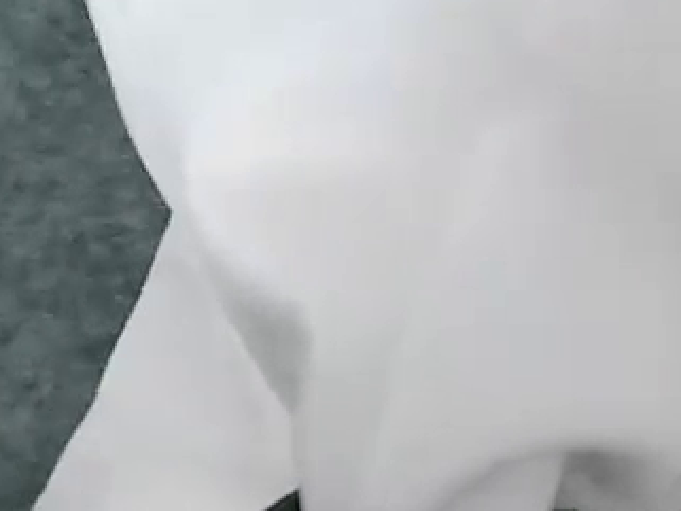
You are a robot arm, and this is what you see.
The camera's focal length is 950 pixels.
- viewer distance to point (100, 145) (inches): 8.4
- viewer distance to point (22, 340) (inches): 8.7
- viewer distance to point (56, 488) (inches): 8.7
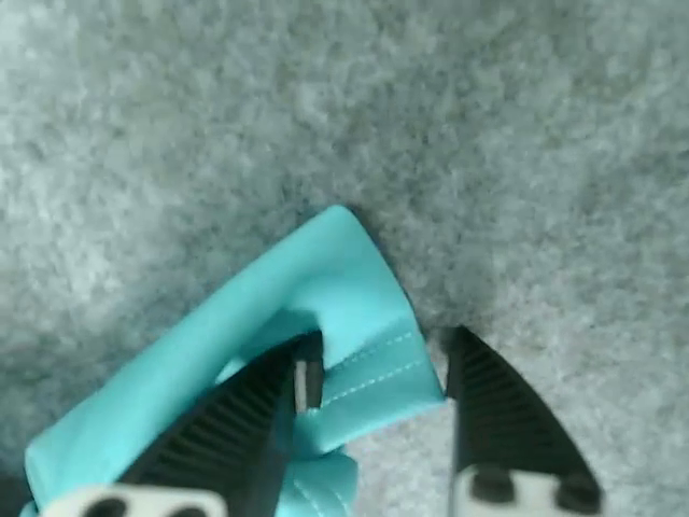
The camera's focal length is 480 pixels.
- viewer distance to point (424, 350) (inches): 4.6
- viewer distance to the teal shirt at pixel (324, 292) (inches): 4.2
- viewer distance to point (509, 338) (inches): 4.9
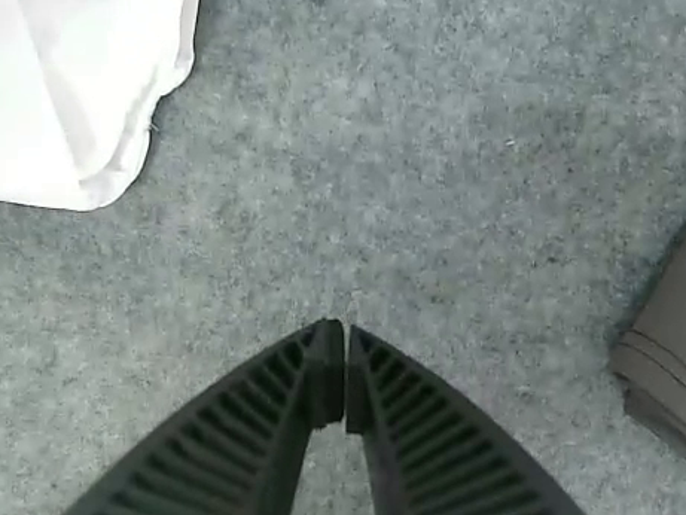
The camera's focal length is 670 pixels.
- viewer distance to point (158, 12) (inches): 10.1
- viewer distance to the white shirt at pixel (31, 37) (inches): 10.2
- viewer distance to point (674, 283) (inches): 10.9
